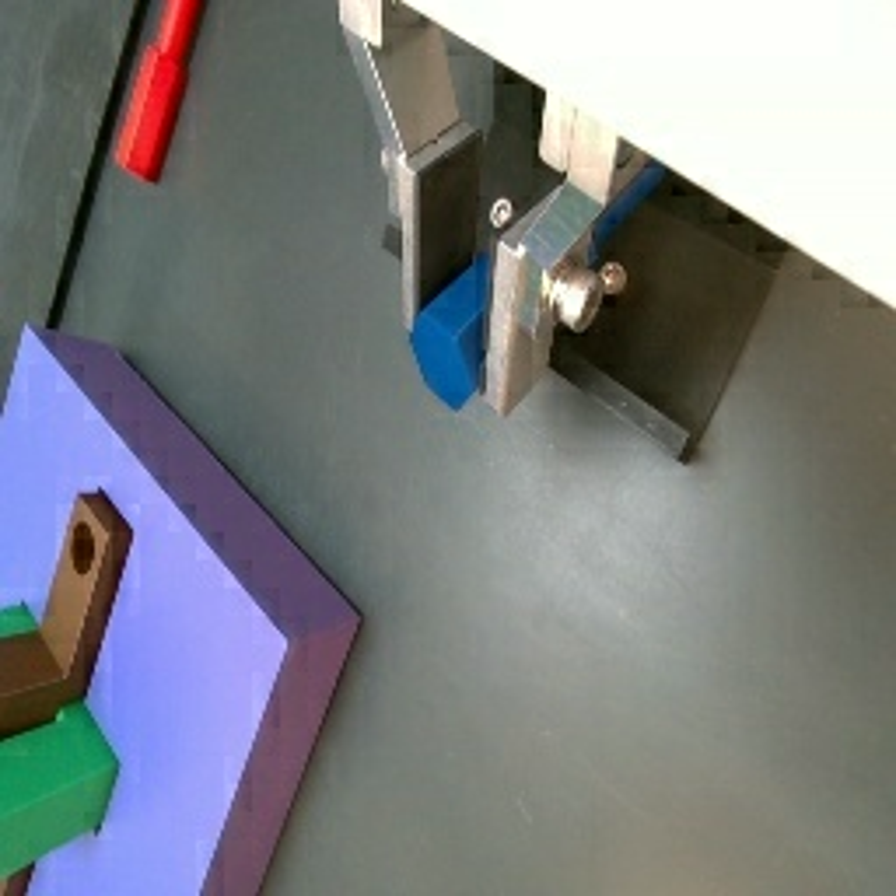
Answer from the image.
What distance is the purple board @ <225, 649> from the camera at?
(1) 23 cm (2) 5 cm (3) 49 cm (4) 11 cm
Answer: (1) 23 cm
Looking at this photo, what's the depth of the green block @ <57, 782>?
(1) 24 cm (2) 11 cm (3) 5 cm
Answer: (1) 24 cm
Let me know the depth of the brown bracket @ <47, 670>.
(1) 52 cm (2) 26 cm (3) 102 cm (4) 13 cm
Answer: (2) 26 cm
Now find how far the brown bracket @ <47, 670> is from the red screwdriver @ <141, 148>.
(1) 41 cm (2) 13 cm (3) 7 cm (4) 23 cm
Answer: (4) 23 cm
